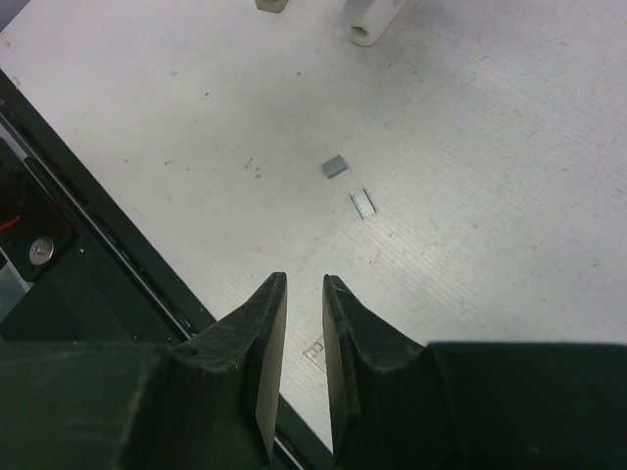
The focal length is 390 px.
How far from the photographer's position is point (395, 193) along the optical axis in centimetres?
31.0

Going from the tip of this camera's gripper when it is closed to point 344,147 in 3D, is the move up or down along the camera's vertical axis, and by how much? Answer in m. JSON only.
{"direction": "up", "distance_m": 0.093}

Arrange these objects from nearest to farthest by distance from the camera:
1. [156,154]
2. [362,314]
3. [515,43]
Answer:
[362,314], [515,43], [156,154]

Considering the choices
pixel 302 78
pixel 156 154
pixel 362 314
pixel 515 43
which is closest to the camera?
pixel 362 314

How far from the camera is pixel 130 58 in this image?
0.434m

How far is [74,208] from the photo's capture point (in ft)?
1.303

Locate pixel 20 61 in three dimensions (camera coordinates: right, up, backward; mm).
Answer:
(-373, 221, -489)

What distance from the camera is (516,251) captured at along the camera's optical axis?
0.903 feet

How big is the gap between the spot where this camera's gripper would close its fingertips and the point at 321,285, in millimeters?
159

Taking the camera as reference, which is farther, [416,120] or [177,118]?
[177,118]

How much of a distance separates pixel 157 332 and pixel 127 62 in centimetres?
30.7

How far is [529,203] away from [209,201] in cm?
26.5

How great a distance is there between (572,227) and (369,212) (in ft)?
0.473

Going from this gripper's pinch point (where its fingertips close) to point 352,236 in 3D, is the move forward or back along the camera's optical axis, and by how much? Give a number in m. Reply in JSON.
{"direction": "forward", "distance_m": 0.161}

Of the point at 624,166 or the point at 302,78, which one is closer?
the point at 624,166

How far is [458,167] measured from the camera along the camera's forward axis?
30.2 centimetres

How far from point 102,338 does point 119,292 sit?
0.043m

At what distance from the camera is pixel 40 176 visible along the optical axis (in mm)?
420

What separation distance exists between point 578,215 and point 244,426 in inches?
11.55

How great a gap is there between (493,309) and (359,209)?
0.124 metres

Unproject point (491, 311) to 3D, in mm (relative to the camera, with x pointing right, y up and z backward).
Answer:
(126, -55, -269)

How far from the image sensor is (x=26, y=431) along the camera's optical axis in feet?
0.095

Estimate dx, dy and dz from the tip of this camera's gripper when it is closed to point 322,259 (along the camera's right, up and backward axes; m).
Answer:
(0.012, -0.003, -0.163)

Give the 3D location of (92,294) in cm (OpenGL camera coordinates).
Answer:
(-20.8, -5.8, -36.3)

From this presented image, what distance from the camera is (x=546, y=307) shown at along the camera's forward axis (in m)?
0.261

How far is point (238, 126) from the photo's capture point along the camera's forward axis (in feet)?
1.209

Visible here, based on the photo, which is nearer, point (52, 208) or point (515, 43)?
point (515, 43)
